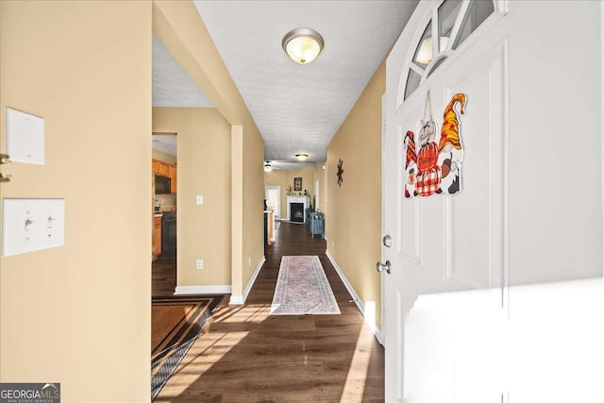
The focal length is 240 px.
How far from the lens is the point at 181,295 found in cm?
305

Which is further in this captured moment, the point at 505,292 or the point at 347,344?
the point at 347,344

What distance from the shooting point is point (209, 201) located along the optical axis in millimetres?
3143

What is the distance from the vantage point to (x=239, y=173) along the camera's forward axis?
2.81 metres

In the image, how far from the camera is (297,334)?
2.13 metres

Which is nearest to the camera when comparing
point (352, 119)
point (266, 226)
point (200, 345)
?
point (200, 345)

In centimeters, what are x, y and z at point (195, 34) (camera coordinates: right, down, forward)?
(-64, -100, 143)

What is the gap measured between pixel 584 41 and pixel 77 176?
1185 millimetres

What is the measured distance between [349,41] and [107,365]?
216cm

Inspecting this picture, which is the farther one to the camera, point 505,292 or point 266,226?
point 266,226

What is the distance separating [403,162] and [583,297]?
76cm

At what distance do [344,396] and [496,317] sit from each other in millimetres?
1300

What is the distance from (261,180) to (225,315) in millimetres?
2520

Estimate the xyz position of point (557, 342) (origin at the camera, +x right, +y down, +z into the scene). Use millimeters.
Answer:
(495, 273, 463)

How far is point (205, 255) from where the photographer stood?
3146 mm

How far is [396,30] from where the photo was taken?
159cm

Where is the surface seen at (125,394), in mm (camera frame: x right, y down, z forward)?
(-629, 684, 848)

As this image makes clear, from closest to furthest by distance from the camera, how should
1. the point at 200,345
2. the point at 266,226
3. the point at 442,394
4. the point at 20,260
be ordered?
the point at 20,260 < the point at 442,394 < the point at 200,345 < the point at 266,226

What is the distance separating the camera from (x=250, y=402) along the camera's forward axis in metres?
1.44

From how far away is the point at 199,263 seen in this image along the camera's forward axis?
3.14 m

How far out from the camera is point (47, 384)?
597 mm

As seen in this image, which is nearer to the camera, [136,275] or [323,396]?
[136,275]

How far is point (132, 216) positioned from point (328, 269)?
3.59m
